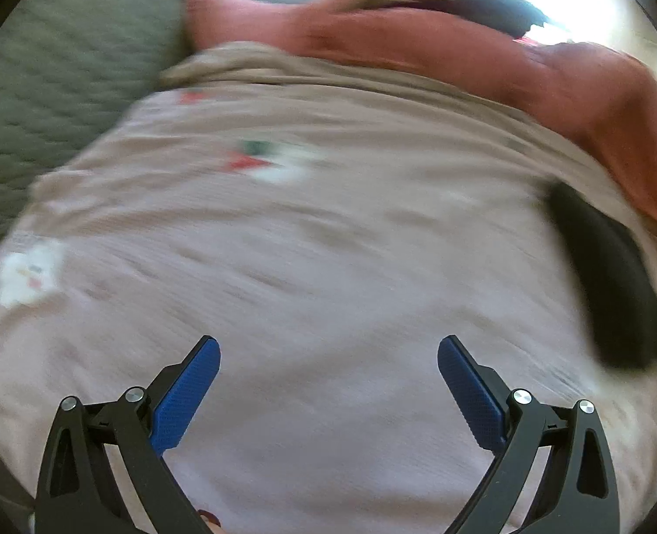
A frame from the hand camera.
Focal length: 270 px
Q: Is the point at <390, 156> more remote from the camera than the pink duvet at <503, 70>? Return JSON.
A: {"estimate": false}
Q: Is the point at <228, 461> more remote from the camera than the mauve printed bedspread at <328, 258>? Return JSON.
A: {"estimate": false}
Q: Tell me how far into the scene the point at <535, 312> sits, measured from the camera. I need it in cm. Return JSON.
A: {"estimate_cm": 18.0}
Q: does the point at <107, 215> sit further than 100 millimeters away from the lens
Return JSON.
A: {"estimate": true}
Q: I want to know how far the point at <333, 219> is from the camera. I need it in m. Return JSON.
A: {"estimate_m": 0.220}
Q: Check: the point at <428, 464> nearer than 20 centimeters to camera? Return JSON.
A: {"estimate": true}
